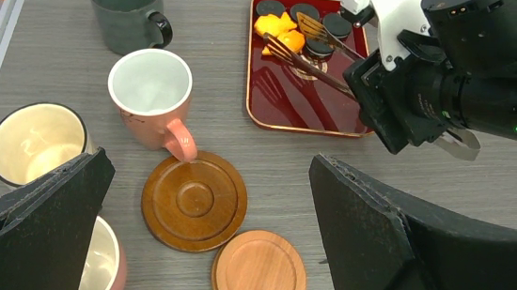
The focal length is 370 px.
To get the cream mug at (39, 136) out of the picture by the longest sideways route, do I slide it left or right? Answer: right
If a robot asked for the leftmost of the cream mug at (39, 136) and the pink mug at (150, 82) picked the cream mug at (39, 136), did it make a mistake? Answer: no
